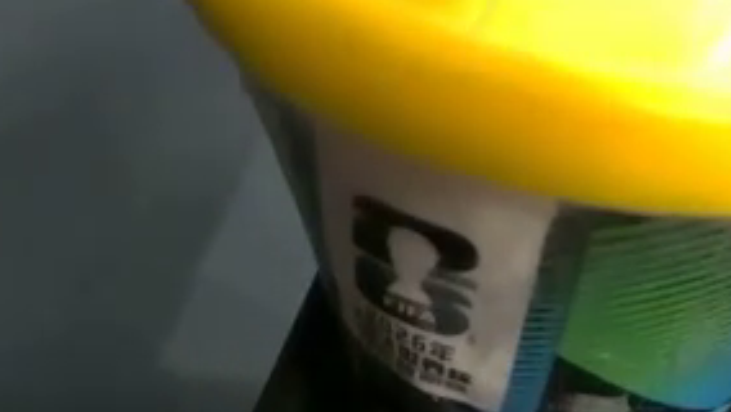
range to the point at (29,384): 0.26m
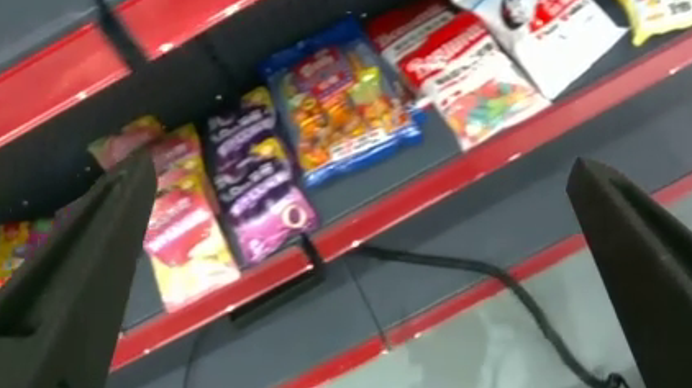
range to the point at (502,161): 0.73m
